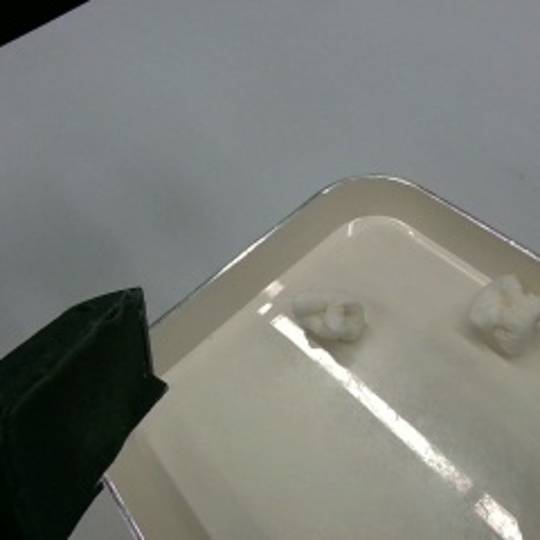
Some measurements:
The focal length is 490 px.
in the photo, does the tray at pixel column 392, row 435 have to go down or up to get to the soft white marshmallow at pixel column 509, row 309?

up

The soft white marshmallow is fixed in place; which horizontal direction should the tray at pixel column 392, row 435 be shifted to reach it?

right

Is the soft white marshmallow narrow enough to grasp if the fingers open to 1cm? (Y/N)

N

